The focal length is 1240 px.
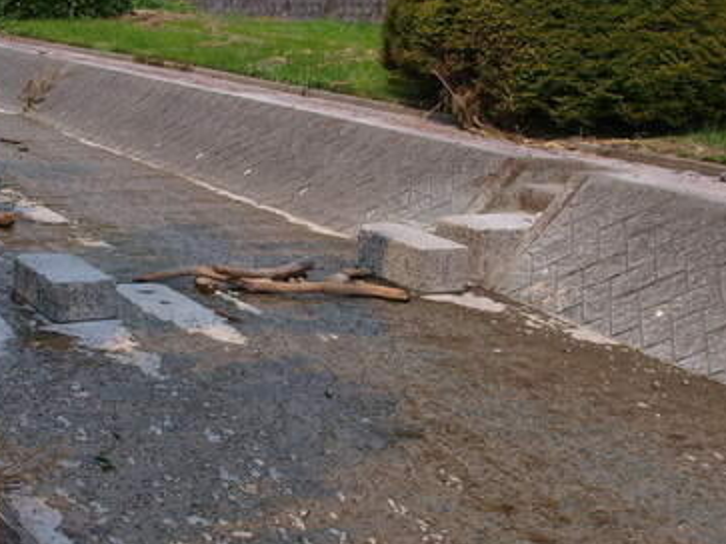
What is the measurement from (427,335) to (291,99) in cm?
743

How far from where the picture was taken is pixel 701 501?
198 inches

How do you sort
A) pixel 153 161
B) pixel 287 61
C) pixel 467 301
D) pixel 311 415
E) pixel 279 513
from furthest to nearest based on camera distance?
pixel 287 61 → pixel 153 161 → pixel 467 301 → pixel 311 415 → pixel 279 513

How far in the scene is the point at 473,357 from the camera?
22.1 feet

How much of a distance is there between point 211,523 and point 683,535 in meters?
1.77

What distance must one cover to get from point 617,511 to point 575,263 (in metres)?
3.31

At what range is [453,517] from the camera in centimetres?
462

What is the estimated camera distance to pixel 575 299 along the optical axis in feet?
25.3

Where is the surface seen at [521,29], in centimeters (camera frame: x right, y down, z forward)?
(138, -213, 1102)

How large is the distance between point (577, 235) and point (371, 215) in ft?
7.77

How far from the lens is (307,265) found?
815 cm

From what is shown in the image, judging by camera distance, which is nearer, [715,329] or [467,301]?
[715,329]

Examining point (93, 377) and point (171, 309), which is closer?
point (93, 377)

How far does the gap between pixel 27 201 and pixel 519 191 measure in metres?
4.33

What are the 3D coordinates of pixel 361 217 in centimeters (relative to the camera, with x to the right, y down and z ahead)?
(-2, -45, 1015)

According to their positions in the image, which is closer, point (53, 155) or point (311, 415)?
point (311, 415)

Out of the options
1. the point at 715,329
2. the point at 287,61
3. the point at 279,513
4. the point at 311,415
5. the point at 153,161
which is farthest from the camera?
the point at 287,61

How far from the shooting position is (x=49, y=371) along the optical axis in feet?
19.1

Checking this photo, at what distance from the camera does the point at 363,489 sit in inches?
188

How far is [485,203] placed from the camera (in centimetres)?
949

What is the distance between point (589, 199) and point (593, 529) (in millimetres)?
3994

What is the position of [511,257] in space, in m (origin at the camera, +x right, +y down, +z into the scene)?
(0.98, -0.10, 8.35)

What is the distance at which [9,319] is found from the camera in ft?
22.1
